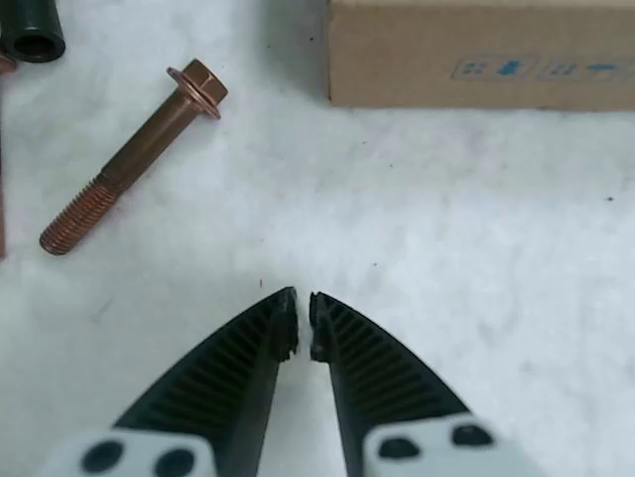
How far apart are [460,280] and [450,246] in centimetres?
1.0

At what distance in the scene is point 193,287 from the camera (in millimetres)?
136

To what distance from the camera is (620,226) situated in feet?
0.43

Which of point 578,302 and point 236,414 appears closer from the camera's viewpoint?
point 236,414

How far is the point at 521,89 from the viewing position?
0.396ft

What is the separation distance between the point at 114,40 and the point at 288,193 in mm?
75

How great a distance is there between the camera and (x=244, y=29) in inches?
5.57

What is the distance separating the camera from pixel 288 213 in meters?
0.14

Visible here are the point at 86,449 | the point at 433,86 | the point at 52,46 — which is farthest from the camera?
the point at 52,46

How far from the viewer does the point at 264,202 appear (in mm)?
137

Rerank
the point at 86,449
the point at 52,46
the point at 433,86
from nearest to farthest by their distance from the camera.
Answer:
the point at 86,449 < the point at 433,86 < the point at 52,46

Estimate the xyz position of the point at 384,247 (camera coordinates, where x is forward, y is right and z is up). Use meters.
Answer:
(0.135, 0.017, -0.003)

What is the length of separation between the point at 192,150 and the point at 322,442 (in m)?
0.09

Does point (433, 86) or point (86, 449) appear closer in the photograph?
point (86, 449)

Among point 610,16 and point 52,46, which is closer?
point 610,16

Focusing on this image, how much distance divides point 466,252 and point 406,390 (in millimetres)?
56

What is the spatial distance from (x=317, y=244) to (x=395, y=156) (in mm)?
36

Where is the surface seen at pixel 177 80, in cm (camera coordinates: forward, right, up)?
(12.8, -4.3, 4.5)

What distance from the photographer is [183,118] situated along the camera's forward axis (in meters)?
0.13

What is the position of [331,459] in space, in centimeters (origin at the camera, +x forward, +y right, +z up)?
(12.6, 0.1, -6.2)

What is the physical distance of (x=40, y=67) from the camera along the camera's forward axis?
0.14m

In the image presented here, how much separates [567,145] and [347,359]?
0.09 meters

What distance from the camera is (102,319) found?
0.14 metres
